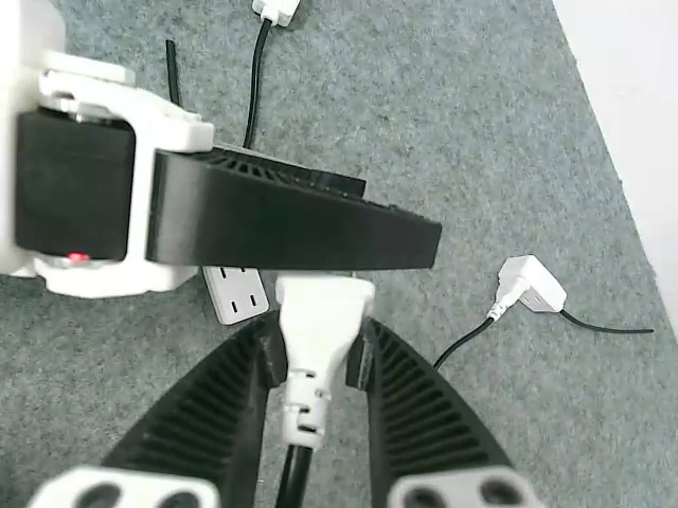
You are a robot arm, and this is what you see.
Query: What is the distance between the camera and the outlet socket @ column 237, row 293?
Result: roughly 291 millimetres
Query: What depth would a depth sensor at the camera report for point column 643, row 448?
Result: roughly 432 millimetres
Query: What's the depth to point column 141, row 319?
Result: roughly 286 millimetres
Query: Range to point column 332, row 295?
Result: roughly 123 millimetres
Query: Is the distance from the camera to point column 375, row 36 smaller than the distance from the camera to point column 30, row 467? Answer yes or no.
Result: no
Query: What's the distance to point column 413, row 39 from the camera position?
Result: roughly 386 millimetres
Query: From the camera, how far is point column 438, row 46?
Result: roughly 394 millimetres
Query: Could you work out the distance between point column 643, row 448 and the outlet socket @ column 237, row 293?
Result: roughly 393 millimetres
